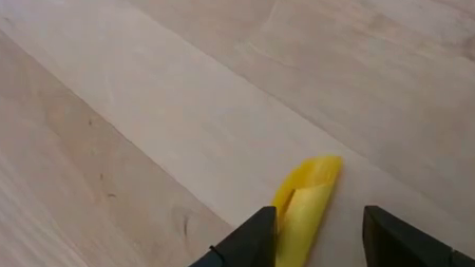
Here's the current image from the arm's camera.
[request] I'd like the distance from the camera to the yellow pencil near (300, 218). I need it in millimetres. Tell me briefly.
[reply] Its depth is about 107 millimetres.
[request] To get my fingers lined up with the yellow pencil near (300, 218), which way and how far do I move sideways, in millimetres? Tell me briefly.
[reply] About 6 millimetres to the left.
